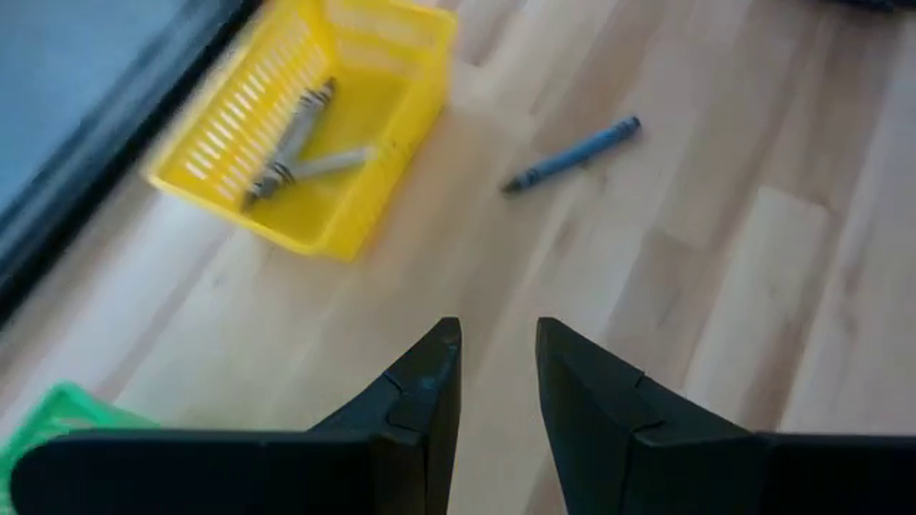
Would the blue crayon survive a crop that discards everything to the left of the gripper?
yes

Which direction, right or left, do you sweep the blue crayon to get it farther from the gripper, as the camera sees it?
right

